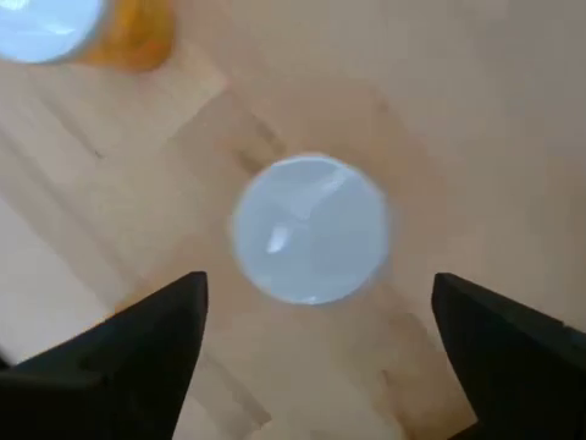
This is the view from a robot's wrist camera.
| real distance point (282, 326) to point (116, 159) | 11.1cm |
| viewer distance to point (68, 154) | 17.8cm |
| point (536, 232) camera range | 17.5cm |
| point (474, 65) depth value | 16.0cm |
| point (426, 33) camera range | 15.8cm |
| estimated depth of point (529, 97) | 16.1cm |
